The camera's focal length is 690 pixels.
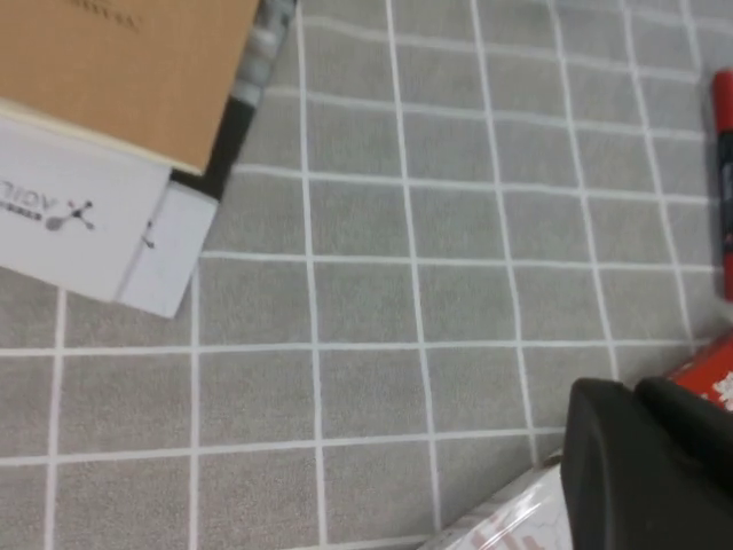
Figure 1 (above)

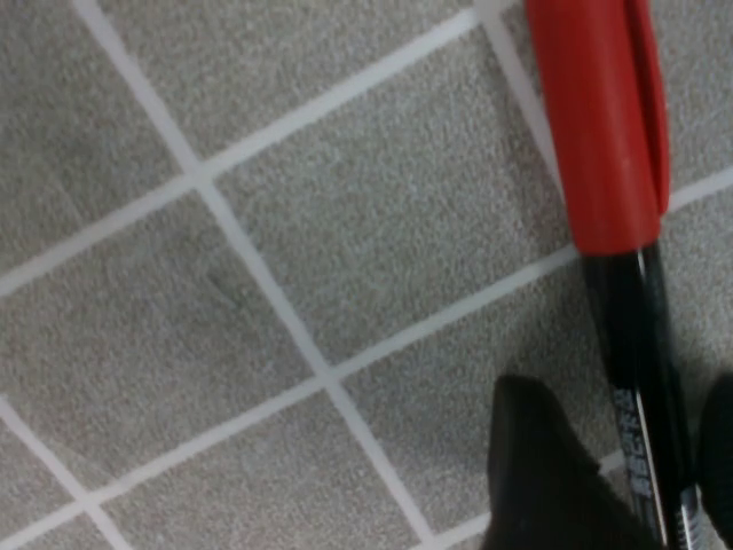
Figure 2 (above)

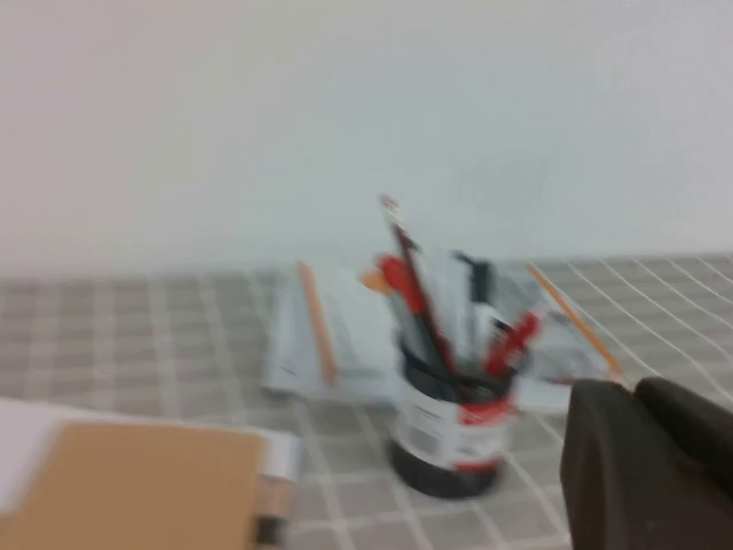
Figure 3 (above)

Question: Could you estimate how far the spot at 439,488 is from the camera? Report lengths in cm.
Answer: It's about 47.8 cm away.

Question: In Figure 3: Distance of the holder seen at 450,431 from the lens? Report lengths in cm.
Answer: Close to 46.1 cm.

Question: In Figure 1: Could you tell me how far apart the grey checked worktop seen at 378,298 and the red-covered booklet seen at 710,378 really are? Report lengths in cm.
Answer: Somewhere around 16.0 cm.

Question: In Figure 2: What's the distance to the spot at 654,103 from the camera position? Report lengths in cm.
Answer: Somewhere near 9.6 cm.

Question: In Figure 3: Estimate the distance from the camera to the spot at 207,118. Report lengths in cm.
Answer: Roughly 67.4 cm.

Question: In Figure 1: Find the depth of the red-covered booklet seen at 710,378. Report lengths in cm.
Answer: Somewhere near 32.4 cm.

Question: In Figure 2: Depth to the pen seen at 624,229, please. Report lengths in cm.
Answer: It's roughly 9.7 cm from the lens.

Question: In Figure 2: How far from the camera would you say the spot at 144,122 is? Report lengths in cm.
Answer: Approximately 9.8 cm.

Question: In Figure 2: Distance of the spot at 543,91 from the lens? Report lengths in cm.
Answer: Looks like 9.6 cm.

